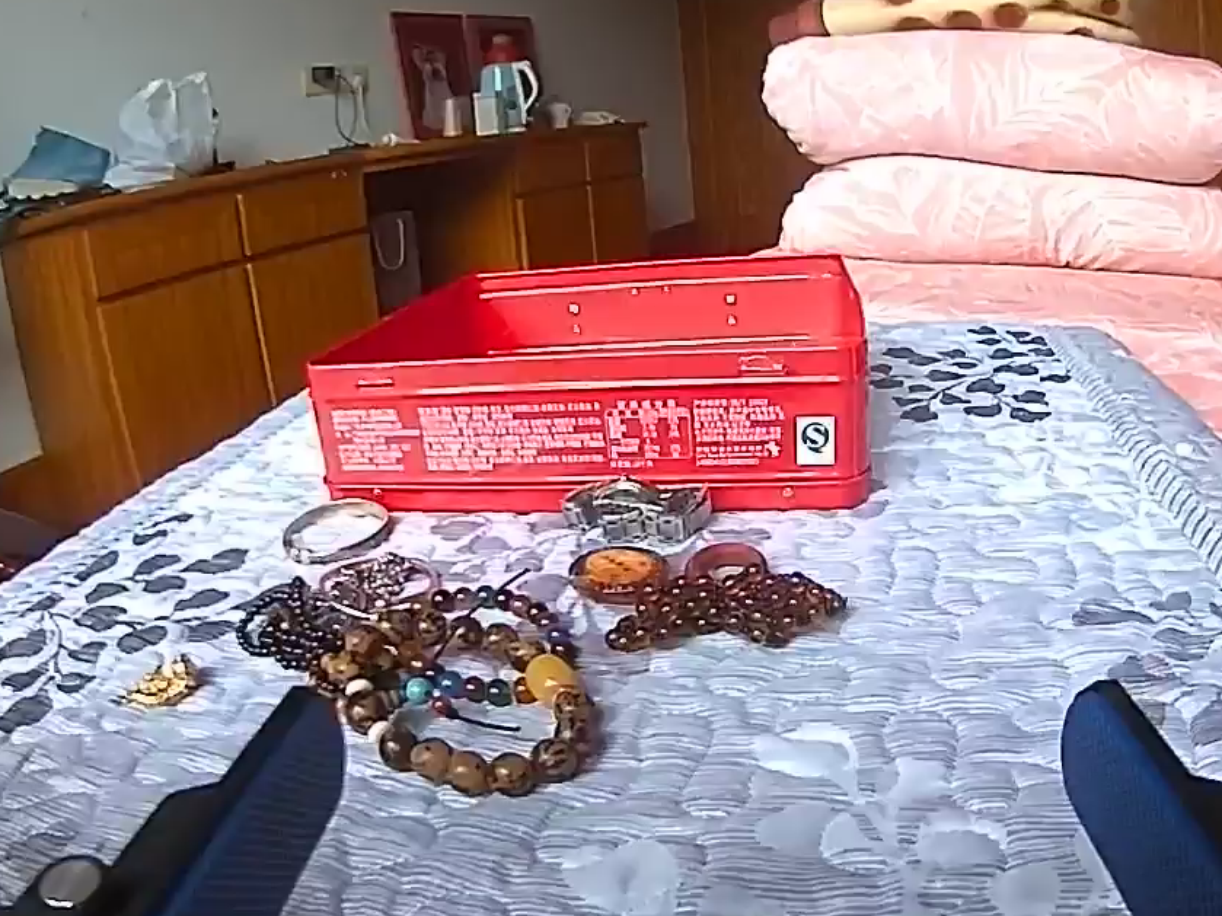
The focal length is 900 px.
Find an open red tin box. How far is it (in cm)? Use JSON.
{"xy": [592, 399], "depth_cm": 35.6}
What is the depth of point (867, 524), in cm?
34.3
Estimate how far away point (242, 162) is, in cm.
213.4
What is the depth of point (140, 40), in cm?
176.9
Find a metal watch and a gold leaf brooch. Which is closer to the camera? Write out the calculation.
Metal watch: pixel (638, 510), depth ≈ 34.3 cm
Gold leaf brooch: pixel (165, 683), depth ≈ 25.0 cm
Compare the depths: 25.0 < 34.3
Answer: gold leaf brooch
